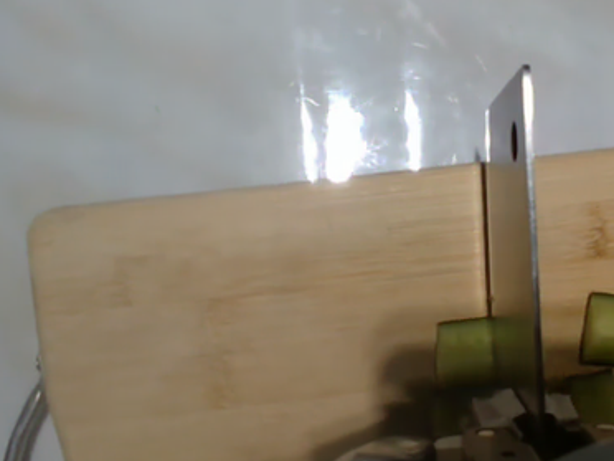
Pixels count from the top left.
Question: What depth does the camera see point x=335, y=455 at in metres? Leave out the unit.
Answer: 0.267

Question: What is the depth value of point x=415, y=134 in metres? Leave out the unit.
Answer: 0.286

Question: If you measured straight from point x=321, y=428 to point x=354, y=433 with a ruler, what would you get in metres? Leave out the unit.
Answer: 0.012

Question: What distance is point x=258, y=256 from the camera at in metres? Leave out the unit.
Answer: 0.272

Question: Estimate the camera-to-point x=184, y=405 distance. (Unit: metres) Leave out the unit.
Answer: 0.274

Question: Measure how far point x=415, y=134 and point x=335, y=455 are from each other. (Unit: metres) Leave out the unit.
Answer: 0.123

